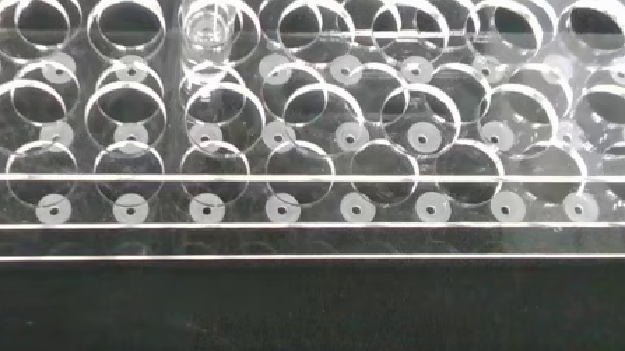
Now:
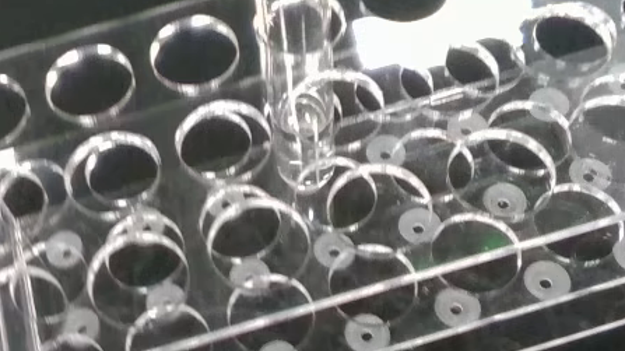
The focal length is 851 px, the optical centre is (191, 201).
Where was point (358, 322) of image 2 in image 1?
[204, 198]
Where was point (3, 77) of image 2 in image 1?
out of view
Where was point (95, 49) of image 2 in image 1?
out of view
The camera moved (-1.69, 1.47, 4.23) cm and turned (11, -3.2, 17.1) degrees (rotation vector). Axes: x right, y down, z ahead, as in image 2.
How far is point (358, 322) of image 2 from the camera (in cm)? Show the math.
Same point in image 1: (204, 198)
Lens distortion: small
Without the rotation = (204, 198) rotated by (-11, 3.2, -17.1) degrees = (275, 350)
Parallax in x = 275 - 358 = -83 px
Pixels from centre = 275 - 191 = 84 px
Depth = (focal length * move right - pixels from centre * move ahead) / parallax = (851 * (-1.69) - 84 * 4.23) / (-83) = (-1438.19 - 355.32) / (-83) = -1793.51 / (-83) = 21.6 cm
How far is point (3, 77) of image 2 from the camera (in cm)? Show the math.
Same point in image 1: out of view, so can't triangulate
Depth by eye ≈ 18.9 cm
